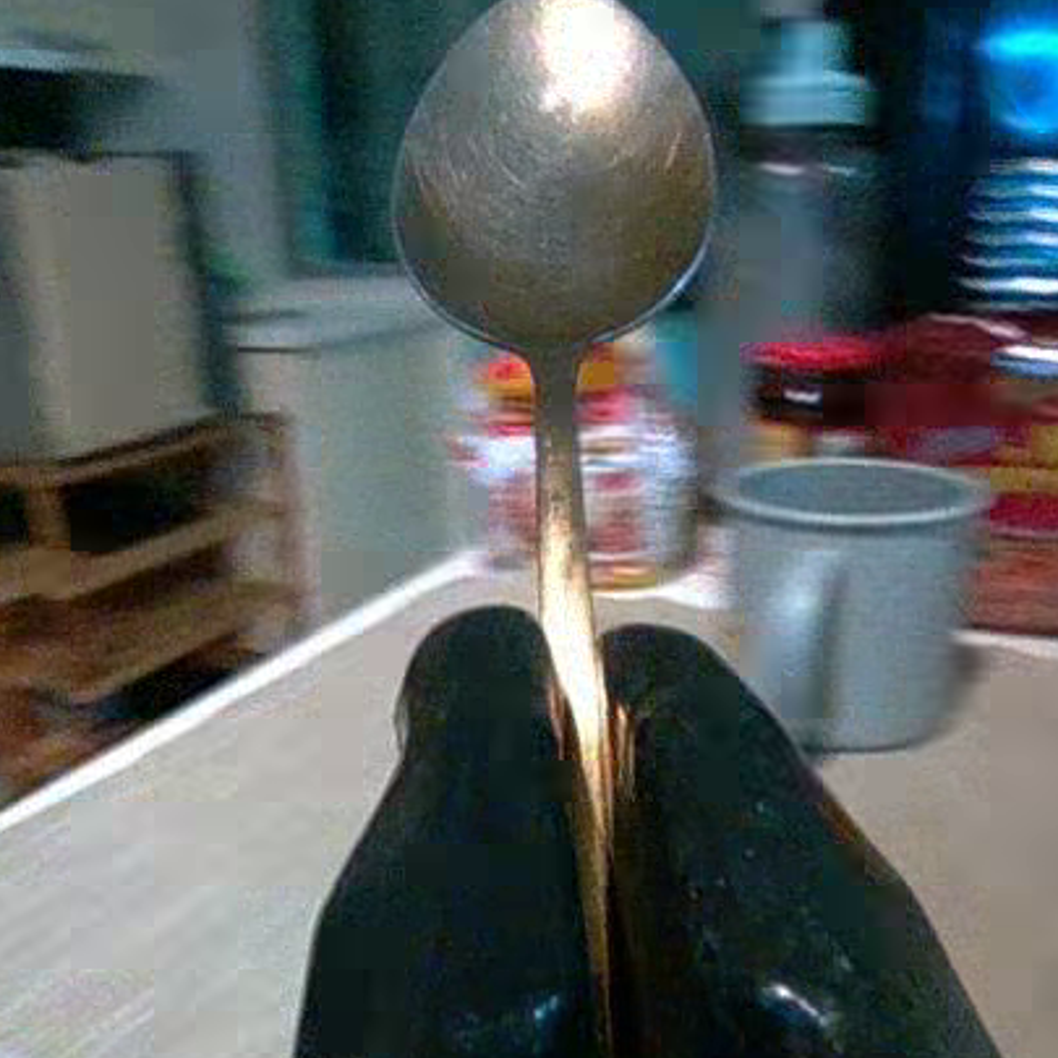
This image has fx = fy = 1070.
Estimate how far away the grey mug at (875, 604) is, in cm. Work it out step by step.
Physical span ≈ 7.1 cm
Endpoints: (730, 604), (965, 604)
Apparent span = 965 - 730 = 235 px
Depth = focal length * physical span / apparent span = 1070 * 7.1 / 235 = 32.3 cm
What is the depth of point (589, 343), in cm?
12.7
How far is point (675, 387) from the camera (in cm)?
48.8
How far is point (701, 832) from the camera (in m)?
0.066
